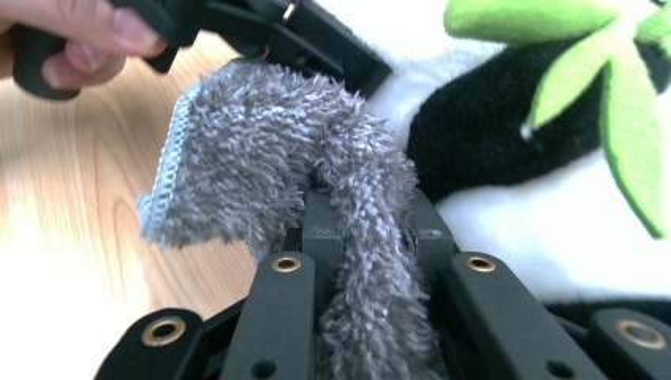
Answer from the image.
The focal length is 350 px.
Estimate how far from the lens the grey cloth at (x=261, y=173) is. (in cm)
9.8cm
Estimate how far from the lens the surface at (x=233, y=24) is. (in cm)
12.2cm
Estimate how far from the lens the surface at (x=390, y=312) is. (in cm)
7.1cm
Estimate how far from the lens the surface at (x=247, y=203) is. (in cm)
10.0cm
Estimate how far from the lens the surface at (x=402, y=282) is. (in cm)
7.4cm
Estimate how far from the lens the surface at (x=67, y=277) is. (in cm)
15.2cm
